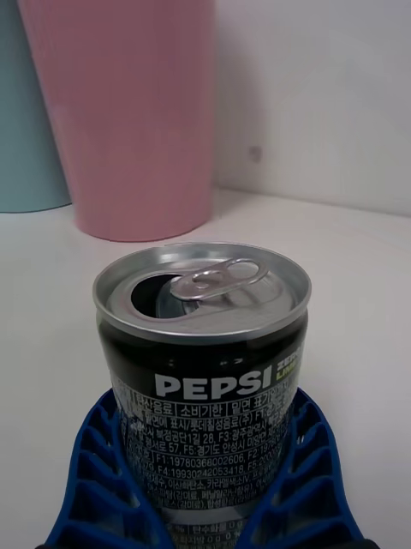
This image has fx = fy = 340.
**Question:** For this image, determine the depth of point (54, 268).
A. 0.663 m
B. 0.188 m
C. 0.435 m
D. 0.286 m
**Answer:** D

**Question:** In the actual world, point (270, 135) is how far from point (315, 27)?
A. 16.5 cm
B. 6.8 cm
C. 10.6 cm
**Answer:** C

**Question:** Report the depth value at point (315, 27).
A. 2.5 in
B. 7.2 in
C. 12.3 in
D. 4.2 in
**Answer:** C

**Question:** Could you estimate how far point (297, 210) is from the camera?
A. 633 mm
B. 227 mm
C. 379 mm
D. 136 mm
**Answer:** C

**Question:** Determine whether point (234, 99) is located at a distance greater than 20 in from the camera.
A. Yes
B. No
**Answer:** B

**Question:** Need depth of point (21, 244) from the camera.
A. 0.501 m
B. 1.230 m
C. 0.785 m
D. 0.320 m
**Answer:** D

